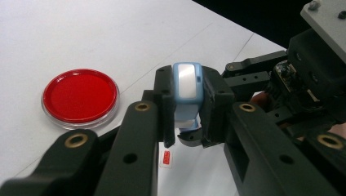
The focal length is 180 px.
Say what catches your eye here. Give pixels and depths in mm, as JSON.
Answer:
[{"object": "stamp", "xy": [186, 86], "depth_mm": 101}]

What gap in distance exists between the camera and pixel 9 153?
6.20 inches

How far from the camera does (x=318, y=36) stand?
115mm

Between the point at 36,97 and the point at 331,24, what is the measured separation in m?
0.267

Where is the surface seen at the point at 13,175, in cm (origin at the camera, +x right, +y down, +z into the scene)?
(-13.4, 6.5, 14.8)

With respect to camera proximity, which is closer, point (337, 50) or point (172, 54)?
point (337, 50)

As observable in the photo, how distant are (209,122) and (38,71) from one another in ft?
0.755

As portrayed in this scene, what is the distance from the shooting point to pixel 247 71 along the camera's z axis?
6.49 inches

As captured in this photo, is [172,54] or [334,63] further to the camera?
[172,54]

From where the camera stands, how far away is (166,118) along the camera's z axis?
0.087 meters

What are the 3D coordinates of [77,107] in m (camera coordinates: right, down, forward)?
(-0.101, 0.010, 0.187)

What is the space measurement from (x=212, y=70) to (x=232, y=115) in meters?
0.039

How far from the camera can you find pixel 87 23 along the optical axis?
305 mm

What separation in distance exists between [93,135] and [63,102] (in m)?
0.152

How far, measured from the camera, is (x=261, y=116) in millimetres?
72

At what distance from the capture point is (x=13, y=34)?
9.65 inches

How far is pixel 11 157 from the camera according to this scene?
0.510 ft

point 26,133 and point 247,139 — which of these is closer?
point 247,139
